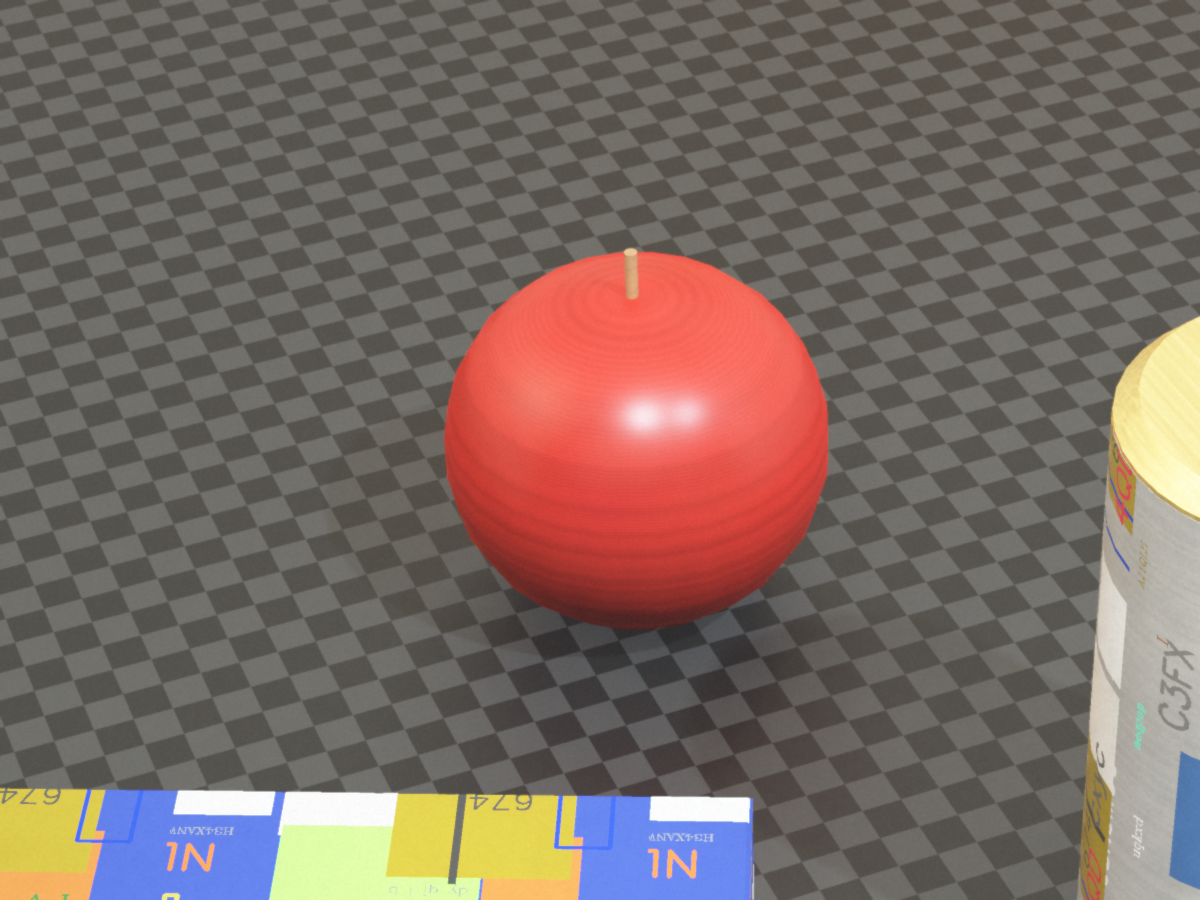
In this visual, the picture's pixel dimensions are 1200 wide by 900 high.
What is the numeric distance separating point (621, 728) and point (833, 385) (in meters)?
0.121

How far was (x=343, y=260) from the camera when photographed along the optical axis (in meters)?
0.818

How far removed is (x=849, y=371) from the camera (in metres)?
0.777

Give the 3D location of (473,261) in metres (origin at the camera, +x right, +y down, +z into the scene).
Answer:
(-0.029, -0.044, 0.816)

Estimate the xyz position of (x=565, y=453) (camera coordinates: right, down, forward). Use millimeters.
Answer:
(-7, 1, 665)

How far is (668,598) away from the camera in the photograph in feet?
2.227

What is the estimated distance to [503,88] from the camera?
0.876 m

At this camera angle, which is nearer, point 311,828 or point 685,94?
point 311,828

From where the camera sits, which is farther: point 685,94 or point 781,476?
point 685,94

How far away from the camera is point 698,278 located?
2.253 ft

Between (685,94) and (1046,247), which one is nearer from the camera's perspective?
(1046,247)

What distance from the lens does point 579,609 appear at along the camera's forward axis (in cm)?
68.6

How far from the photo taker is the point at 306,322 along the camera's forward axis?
79.8 centimetres

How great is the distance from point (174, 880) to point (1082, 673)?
23.9 centimetres

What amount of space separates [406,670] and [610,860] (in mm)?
189

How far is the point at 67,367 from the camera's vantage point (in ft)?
2.583

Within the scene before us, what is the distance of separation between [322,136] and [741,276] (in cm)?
12.0

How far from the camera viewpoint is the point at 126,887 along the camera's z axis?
51.6 cm

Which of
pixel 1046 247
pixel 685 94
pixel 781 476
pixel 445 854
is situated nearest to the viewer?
pixel 445 854

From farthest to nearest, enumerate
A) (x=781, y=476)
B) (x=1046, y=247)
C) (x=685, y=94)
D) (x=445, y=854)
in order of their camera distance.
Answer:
(x=685, y=94) → (x=1046, y=247) → (x=781, y=476) → (x=445, y=854)

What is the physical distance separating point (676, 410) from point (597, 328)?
2.4cm

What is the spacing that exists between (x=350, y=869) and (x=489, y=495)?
0.557ft

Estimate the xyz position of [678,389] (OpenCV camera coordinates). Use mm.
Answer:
(15, -12, 665)
